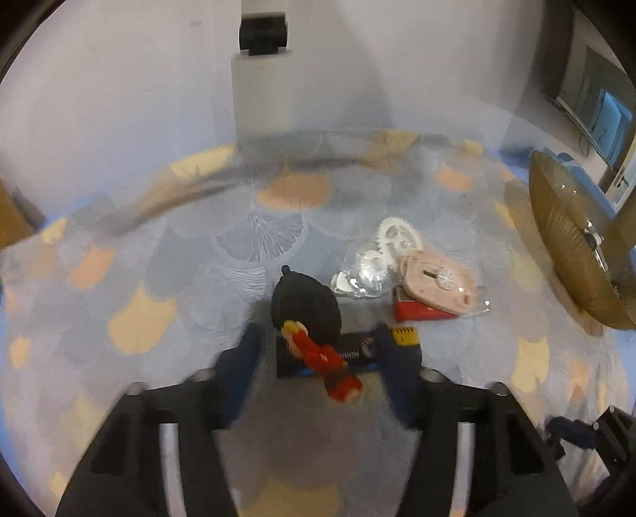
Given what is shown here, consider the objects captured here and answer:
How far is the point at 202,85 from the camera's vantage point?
16.5 centimetres

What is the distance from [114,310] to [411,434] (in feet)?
0.67

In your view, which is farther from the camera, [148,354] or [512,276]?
[512,276]

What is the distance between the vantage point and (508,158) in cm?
31.8

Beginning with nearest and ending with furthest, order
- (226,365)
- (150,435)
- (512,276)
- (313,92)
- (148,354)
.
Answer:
(150,435) → (226,365) → (148,354) → (512,276) → (313,92)

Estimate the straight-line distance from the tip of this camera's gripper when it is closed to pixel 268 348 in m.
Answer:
0.03

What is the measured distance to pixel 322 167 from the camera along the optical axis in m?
0.18

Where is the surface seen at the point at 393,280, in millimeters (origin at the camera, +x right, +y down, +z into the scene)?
(46, 9, 140)

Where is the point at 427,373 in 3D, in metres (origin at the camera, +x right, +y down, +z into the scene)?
(0.042, 0.040, 0.077)

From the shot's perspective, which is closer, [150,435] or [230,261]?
[150,435]

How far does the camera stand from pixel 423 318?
0.450 feet

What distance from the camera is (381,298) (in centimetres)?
14.5

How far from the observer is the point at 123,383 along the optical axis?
0.334 feet

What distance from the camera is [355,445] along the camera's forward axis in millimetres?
100

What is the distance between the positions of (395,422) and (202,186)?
194 millimetres

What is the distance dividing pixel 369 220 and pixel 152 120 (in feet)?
0.76

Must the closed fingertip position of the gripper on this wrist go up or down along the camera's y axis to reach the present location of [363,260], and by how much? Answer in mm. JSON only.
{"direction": "up", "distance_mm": 38}

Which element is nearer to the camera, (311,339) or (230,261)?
(311,339)

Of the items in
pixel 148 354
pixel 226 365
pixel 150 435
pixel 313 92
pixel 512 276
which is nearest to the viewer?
pixel 150 435

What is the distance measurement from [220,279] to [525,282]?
0.818ft

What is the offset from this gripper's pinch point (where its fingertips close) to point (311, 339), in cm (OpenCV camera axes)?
(-0.1, -0.2, -2.5)

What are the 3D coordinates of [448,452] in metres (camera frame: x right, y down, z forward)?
(0.034, 0.048, 0.042)

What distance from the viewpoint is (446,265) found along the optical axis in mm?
138

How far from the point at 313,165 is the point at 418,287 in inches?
4.71

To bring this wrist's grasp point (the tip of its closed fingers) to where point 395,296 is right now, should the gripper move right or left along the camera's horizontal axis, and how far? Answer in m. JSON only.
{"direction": "right", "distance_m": 0.049}

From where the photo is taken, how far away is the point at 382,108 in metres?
0.24

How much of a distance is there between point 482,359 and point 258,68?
0.777 feet
